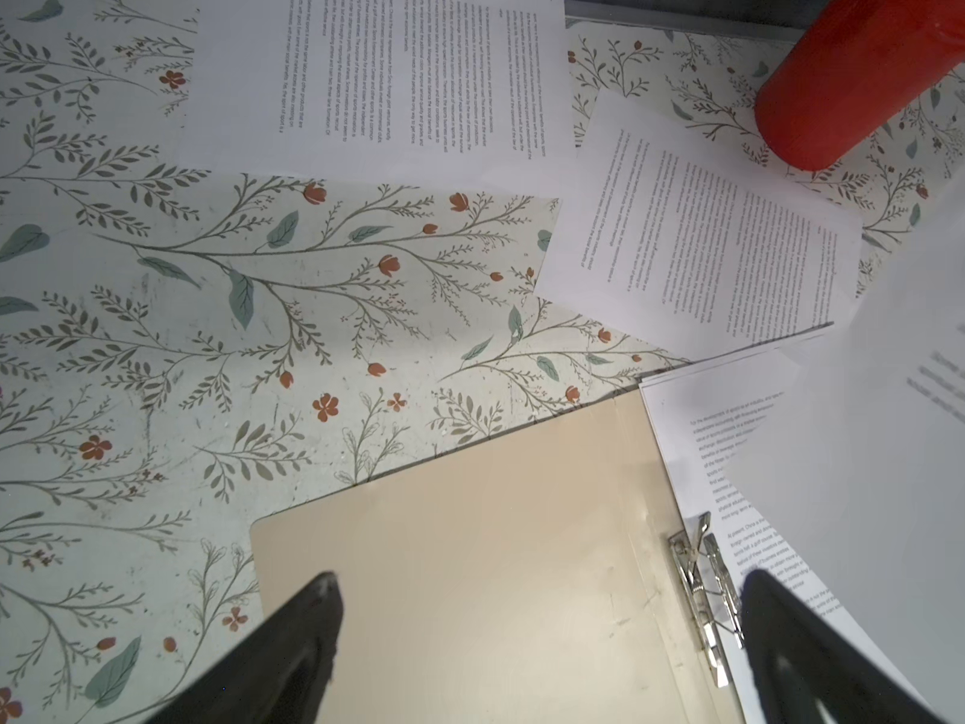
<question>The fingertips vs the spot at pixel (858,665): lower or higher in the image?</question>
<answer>In the image, the fingertips appear higher than the spot at pixel (858,665).</answer>
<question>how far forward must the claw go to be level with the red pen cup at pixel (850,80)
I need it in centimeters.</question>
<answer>The red pen cup at pixel (850,80) is 32.1 centimeters ahead.</answer>
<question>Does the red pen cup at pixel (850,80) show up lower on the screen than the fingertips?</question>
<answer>No.</answer>
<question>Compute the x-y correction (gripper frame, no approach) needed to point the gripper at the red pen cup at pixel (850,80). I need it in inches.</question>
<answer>The alignment correction needed for the red pen cup at pixel (850,80) in the end effector's frame is 10.0 inches right and 5.1 inches up.</answer>
